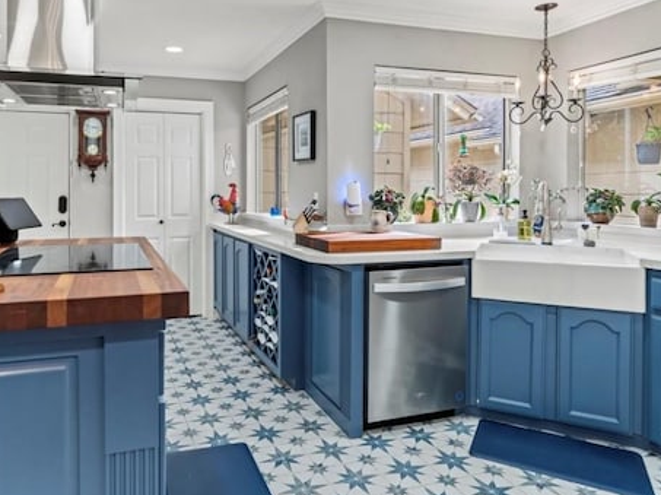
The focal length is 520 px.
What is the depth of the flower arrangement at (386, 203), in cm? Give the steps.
Endpoints: (369, 194), (403, 205)
True span ≈ 21.7 cm
Span in the image = √((403 - 369)² + (205 - 194)²) = 36 px
Distance from the camera = focal length · true span / span in the image = 520 · 21.7 / 36 = 313.4 cm
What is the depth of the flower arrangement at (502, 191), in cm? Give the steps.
Endpoints: (502, 169), (502, 209)
True span ≈ 28.0 cm
Span in the image = 209 - 169 = 40 px
Distance from the camera = focal length · true span / span in the image = 520 · 28.0 / 40 = 364.0 cm
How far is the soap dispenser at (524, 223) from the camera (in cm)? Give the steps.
Endpoints: (524, 209), (525, 240)
True span ≈ 18.6 cm
Span in the image = √((525 - 524)² + (240 - 209)²) = 31 px
Distance from the camera = focal length · true span / span in the image = 520 · 18.6 / 31 = 312.0 cm
